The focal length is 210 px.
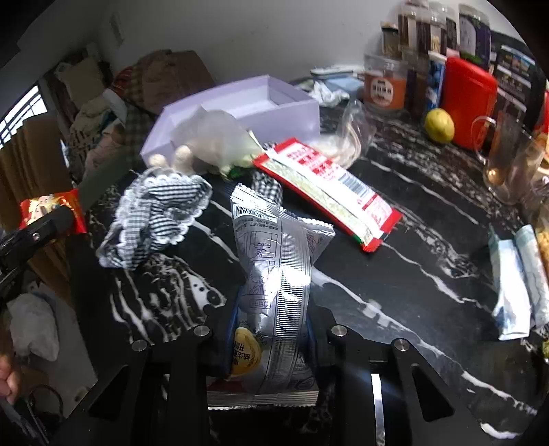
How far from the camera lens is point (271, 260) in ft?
0.327

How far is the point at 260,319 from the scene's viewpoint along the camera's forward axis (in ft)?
0.291

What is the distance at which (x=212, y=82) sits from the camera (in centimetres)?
74.0

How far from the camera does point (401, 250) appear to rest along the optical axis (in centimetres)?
14.6

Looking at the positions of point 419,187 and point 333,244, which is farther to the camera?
point 419,187

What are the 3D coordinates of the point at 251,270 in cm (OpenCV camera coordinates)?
(-0.9, 1.7, 10.0)

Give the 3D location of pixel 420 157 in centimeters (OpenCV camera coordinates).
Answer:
(19.7, -10.0, 21.3)

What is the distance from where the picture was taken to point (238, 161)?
0.192 metres

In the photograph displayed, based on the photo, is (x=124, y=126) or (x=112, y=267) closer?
(x=112, y=267)

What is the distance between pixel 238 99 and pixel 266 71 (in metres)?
0.415

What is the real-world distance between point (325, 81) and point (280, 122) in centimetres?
28.6

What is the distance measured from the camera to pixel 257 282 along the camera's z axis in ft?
0.316

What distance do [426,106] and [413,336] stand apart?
0.361 metres

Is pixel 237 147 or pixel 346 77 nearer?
pixel 237 147

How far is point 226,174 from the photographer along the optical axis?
207mm

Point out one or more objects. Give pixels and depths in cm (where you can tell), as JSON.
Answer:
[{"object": "lemon", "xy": [439, 125]}, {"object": "crumpled silver foil packet", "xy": [274, 274], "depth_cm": 9.7}, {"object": "glass mug", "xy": [507, 164]}, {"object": "black-and-white checked cloth", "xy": [158, 219], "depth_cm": 15.9}]

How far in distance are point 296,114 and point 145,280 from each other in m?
0.237

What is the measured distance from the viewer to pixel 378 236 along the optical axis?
15.2cm
